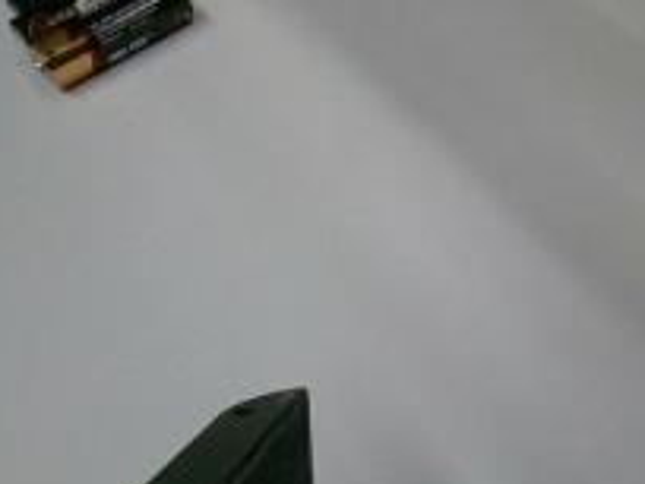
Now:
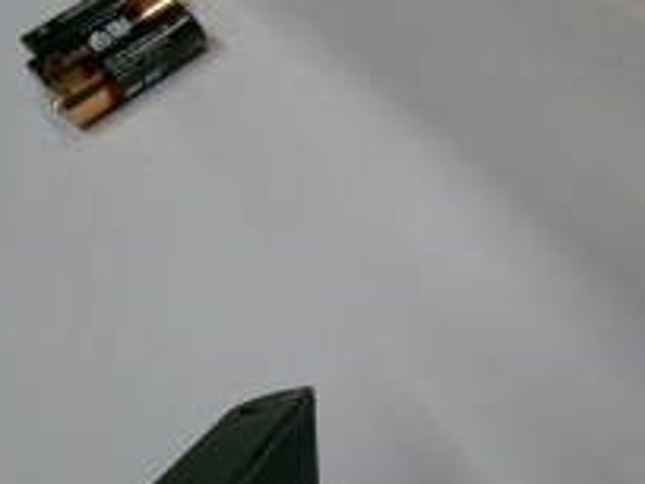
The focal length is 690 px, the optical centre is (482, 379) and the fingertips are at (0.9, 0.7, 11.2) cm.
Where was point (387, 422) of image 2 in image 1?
[371, 420]
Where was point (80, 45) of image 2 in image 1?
[65, 8]
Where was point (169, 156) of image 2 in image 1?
[151, 123]
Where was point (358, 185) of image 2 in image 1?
[342, 167]
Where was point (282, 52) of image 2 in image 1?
[270, 30]
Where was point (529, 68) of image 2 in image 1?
[512, 66]
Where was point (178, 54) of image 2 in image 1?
[163, 24]
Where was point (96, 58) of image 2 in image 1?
[81, 21]
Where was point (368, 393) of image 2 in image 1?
[353, 392]
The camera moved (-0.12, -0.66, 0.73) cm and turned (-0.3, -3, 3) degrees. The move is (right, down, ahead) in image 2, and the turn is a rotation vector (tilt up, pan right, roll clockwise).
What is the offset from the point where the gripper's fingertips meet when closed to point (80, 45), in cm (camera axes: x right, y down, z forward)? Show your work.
In image 1: (65, 8)
Lens distortion: small, but the parallax is too slight for a reliable depth
Estimated depth ≈ 21.1 cm
Right of the camera = (x − centre x) × depth / focal length = (80 − 482) × 21.1 / 690 = -12.3 cm
Down from the camera = (y − centre y) × depth / focal length = (45 − 379) × 21.1 / 690 = -10.2 cm
From the fingertips = (right, down, depth) − fingertips = (-12.3, -10.2, 21.1) − (0.9, 0.7, 11.2) = (-13.2, -10.9, 9.9) cm
If I closed now, would that point be between the fingertips? no
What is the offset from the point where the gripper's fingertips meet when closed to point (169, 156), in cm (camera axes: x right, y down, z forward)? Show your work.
In image 1: (151, 123)
Lens distortion: small, but the parallax is too slight for a reliable depth
Estimated depth ≈ 20.1 cm
Right of the camera = (x − centre x) × depth / focal length = (169 − 482) × 20.1 / 690 = -9.1 cm
Down from the camera = (y − centre y) × depth / focal length = (156 − 379) × 20.1 / 690 = -6.5 cm
From the fingertips = (right, down, depth) − fingertips = (-9.1, -6.5, 20.1) − (0.9, 0.7, 11.2) = (-10.0, -7.2, 8.9) cm
If I closed now, would that point be between the fingertips? no
